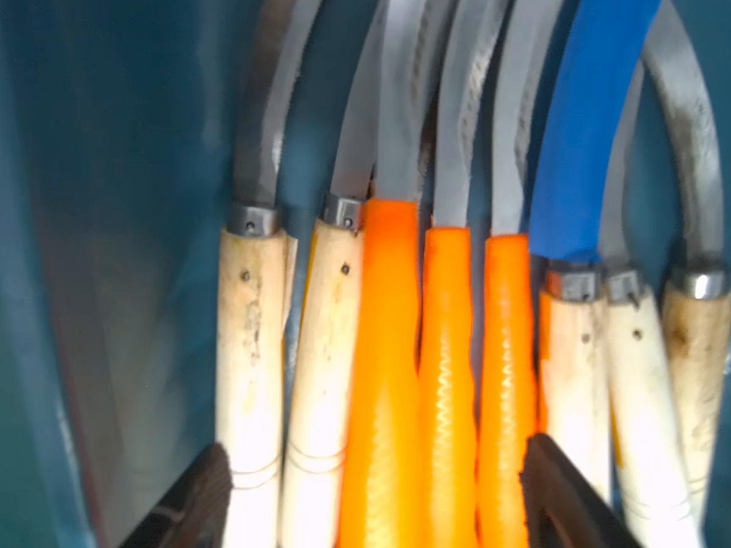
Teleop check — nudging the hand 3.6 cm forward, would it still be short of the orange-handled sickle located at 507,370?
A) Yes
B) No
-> A
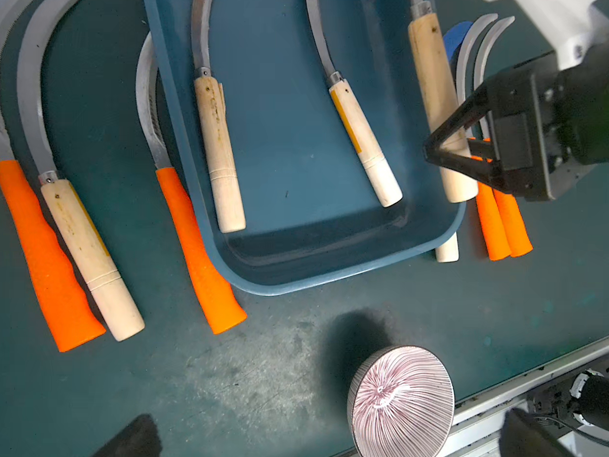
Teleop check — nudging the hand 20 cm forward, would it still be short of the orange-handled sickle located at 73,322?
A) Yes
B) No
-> B
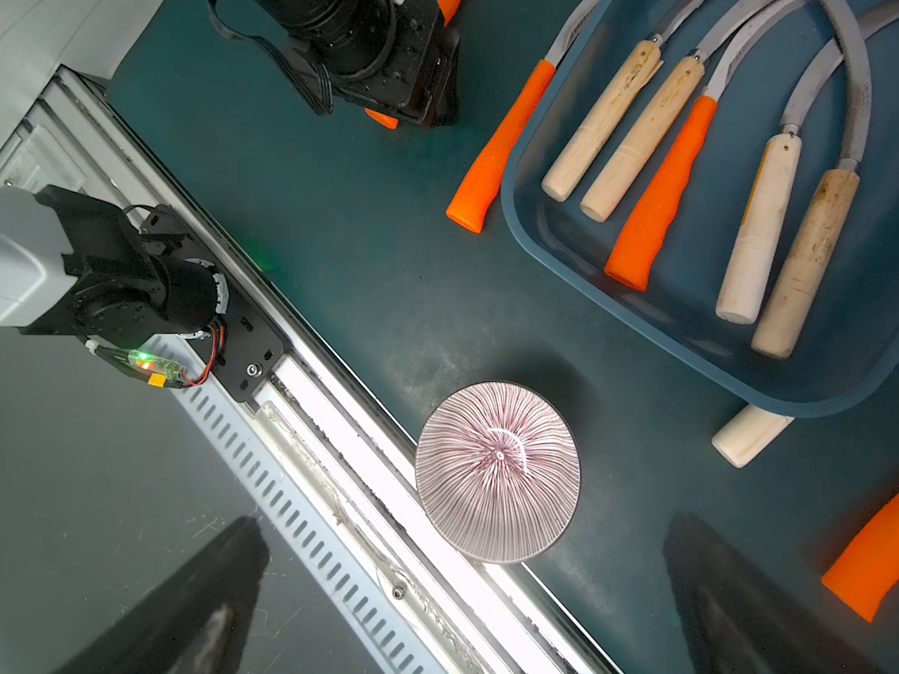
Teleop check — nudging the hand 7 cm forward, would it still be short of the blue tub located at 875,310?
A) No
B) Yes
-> B
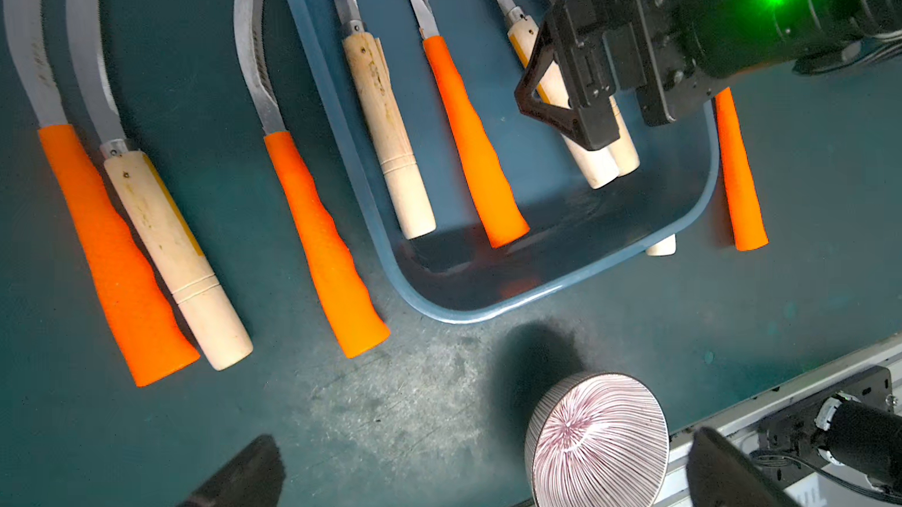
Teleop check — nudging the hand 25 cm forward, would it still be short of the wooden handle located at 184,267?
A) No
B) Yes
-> A
